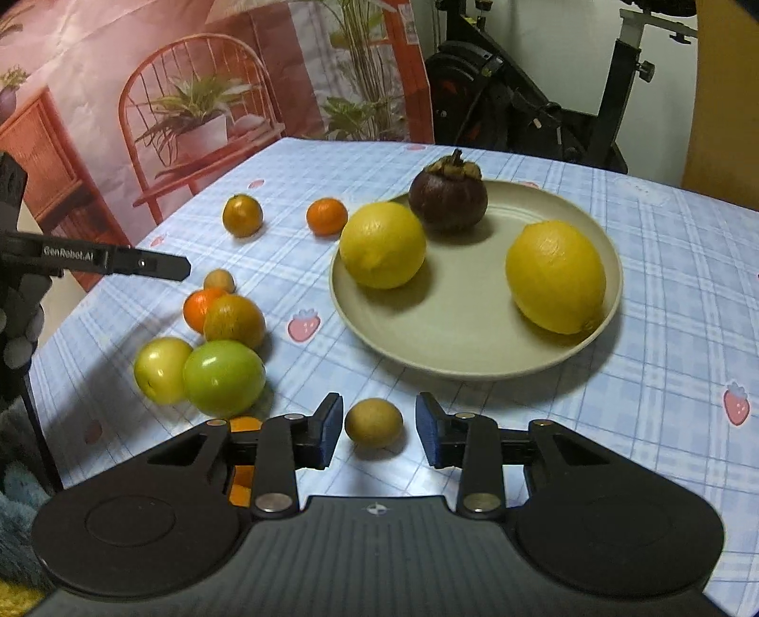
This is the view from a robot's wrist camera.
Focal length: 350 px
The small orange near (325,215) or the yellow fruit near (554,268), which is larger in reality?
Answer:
The yellow fruit
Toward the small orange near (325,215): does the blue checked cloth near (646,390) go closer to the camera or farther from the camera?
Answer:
Farther
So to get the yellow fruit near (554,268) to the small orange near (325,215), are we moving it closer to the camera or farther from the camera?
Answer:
Farther
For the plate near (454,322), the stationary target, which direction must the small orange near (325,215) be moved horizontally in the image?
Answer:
Right
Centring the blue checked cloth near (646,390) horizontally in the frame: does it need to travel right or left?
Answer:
Left
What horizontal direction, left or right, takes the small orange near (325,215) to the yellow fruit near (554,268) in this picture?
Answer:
Right
